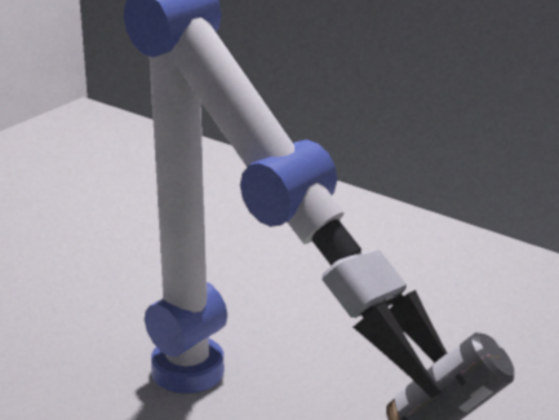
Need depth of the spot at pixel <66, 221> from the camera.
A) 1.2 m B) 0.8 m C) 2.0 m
C)
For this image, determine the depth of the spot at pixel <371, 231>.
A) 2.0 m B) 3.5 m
A)
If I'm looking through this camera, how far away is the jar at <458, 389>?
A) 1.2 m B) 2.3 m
A)
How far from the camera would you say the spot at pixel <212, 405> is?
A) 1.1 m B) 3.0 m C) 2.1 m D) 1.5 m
D)
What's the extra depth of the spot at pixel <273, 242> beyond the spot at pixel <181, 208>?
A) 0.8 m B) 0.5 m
B)
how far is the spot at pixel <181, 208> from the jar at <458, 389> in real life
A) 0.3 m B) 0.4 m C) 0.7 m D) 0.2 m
B)
